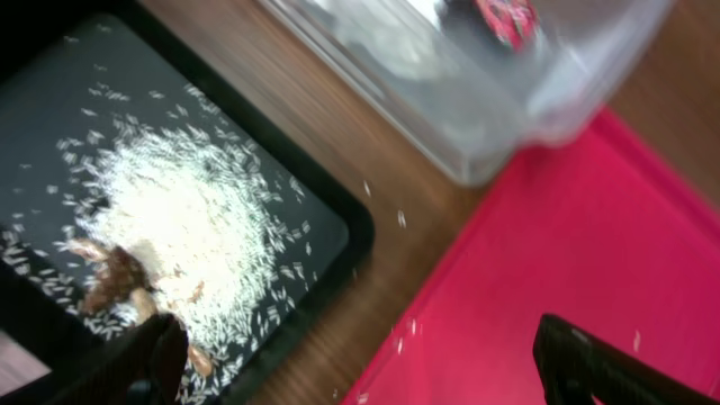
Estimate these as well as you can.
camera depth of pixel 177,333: 9.3cm
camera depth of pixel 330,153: 28.7cm
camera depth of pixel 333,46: 29.4cm
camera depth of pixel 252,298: 25.8cm
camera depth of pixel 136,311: 24.0cm
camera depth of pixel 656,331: 32.7cm
